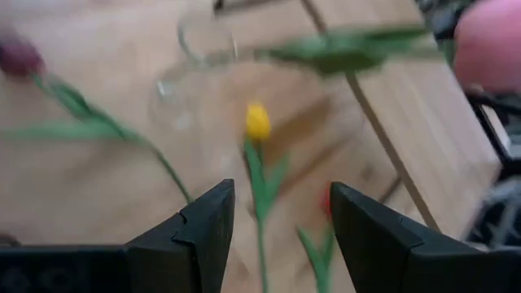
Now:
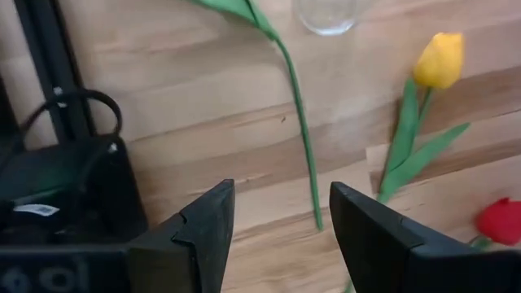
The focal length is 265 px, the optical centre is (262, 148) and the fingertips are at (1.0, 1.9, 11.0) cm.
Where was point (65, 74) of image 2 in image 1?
out of view
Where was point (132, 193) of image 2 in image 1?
out of view
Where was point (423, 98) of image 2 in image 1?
[257, 147]
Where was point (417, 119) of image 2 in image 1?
[259, 161]
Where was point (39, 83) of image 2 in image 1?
out of view
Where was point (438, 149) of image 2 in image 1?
[281, 173]
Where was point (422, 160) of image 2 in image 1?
[273, 185]
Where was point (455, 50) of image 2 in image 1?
[262, 112]
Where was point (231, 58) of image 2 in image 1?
[111, 164]
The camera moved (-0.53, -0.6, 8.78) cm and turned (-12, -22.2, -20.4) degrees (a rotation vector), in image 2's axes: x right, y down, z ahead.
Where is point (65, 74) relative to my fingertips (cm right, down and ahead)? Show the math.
Match in image 1: out of view, so can't triangulate
Estimated depth ≈ 18.8 cm
Right of the camera ≈ -14.2 cm
Down from the camera ≈ -5.3 cm
From the fingertips = (right, down, depth) − fingertips = (-14.2, -5.3, 18.8) − (1.0, 1.9, 11.0) = (-15.2, -7.2, 7.8) cm
Between the fingers? no
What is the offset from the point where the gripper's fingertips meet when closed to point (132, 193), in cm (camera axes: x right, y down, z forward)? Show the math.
Match in image 1: out of view, so can't triangulate
Estimated depth ≈ 19.5 cm
Right of the camera = (x − centre x) × depth / focal length = (132 − 262) × 19.5 / 265 = -9.6 cm
Down from the camera = (y − centre y) × depth / focal length = (193 − 148) × 19.5 / 265 = 3.3 cm
From the fingertips = (right, down, depth) − fingertips = (-9.6, 3.3, 19.5) − (1.0, 1.9, 11.0) = (-10.6, 1.4, 8.5) cm
Between the fingers? no
